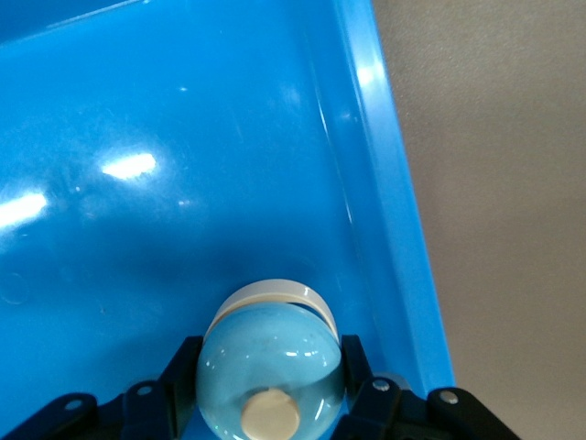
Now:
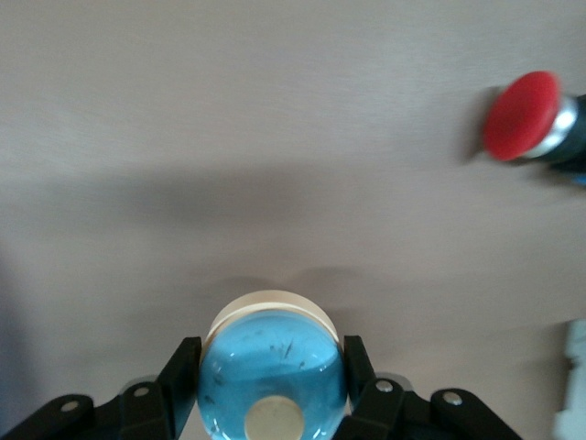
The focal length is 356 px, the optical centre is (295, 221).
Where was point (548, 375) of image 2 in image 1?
out of view
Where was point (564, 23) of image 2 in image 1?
out of view
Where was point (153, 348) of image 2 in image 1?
[572, 20]
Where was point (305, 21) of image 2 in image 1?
out of view
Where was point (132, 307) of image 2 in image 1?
out of view
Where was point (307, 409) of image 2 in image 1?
moved
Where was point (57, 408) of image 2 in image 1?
on the gripper
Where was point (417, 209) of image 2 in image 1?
out of view
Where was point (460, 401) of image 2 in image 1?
on the gripper
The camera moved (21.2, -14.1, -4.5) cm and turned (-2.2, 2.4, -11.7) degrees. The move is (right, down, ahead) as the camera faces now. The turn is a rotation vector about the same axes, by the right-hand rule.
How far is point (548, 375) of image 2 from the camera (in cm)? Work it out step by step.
Same point in image 1: out of view, so can't triangulate
Depth by eye ~ 19.6 cm
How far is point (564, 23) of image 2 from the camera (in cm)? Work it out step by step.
Same point in image 1: out of view, so can't triangulate
Depth by eye ~ 16.4 cm
